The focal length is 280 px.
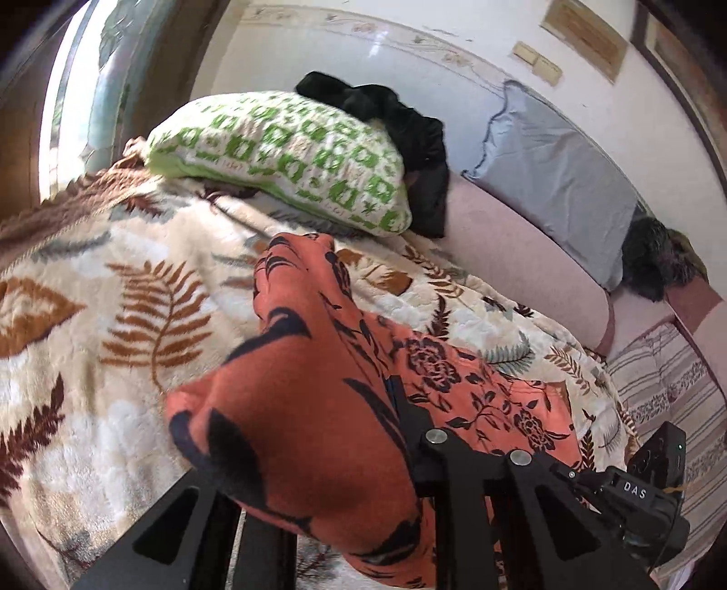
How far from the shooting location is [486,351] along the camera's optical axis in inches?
16.31

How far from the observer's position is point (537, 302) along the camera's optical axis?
58.8 cm

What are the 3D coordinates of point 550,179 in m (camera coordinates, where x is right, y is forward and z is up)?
(0.507, 0.563, 0.360)

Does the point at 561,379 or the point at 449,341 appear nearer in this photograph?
the point at 449,341

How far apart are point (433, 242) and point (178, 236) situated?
1.543ft

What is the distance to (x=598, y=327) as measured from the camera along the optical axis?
59.7 cm

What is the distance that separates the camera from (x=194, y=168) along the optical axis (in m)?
0.348

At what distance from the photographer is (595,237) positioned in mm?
597

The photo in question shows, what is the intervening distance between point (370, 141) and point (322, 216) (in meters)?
0.161

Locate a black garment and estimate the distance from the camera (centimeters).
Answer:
[405,122], 49.1 centimeters

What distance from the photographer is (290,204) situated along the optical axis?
1.462ft

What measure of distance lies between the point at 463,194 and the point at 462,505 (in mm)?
631

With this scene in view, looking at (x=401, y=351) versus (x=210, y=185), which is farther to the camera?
(x=210, y=185)

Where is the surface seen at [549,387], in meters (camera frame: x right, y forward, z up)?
(0.290, 0.350, -0.117)

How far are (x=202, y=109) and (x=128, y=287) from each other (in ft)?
1.156

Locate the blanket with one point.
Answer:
(114,326)

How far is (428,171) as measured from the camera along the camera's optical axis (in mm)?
548

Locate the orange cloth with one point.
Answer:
(318, 408)

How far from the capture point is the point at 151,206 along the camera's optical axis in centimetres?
31.5

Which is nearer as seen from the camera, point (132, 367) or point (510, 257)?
point (132, 367)
